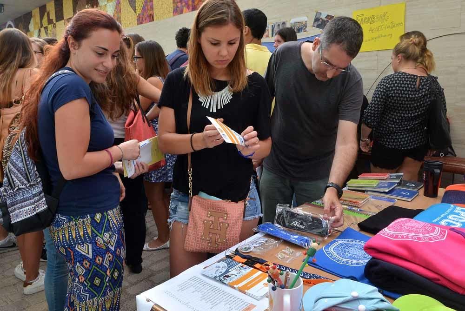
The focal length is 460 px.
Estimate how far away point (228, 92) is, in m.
1.88
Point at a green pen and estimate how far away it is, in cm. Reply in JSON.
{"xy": [305, 261], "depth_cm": 126.4}
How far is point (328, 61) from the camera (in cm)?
205.1
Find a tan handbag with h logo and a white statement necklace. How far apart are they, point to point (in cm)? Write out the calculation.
Tan handbag with h logo: pixel (212, 218), depth: about 181.2 cm
White statement necklace: pixel (216, 99), depth: about 186.5 cm
Offset across the image: about 47.3 cm
Depth offset = 186.5 - 181.2 = 5.3 cm
Distance = sqrt(offset across the image^2 + depth offset^2) = sqrt(47.3^2 + 5.3^2) = 47.6 cm
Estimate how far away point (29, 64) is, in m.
2.68
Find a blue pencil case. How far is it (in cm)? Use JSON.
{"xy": [284, 234], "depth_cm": 173.4}
